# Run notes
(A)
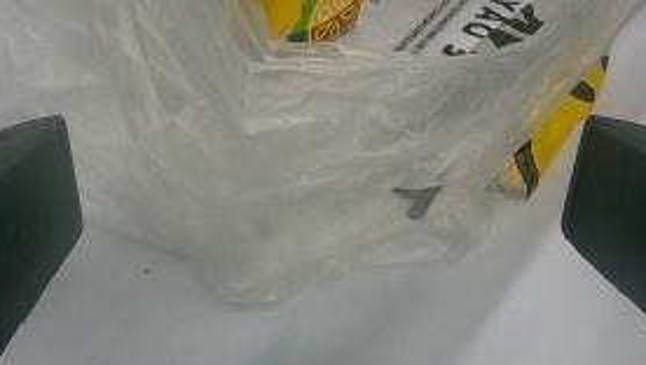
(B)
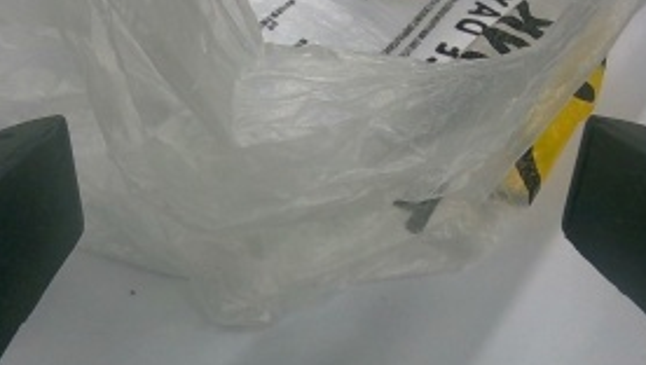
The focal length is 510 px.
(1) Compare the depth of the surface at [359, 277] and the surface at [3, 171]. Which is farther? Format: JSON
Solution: {"result": "surface at [359, 277]"}
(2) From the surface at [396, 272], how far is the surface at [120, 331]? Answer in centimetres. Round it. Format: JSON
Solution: {"result_cm": 8}
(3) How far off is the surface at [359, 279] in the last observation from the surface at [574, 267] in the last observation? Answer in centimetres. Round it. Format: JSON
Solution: {"result_cm": 7}
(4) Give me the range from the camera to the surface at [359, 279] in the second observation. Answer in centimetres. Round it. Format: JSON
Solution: {"result_cm": 16}
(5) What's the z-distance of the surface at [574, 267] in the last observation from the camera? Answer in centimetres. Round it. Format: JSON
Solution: {"result_cm": 18}
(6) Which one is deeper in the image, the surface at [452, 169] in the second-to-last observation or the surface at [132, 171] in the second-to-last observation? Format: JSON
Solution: {"result": "surface at [132, 171] in the second-to-last observation"}
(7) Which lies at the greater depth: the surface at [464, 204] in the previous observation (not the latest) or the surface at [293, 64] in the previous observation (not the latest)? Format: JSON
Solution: {"result": "surface at [464, 204] in the previous observation (not the latest)"}
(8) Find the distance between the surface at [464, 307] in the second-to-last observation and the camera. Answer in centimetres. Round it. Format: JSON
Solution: {"result_cm": 17}
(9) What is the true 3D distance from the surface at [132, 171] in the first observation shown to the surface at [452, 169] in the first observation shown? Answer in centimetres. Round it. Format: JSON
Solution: {"result_cm": 10}
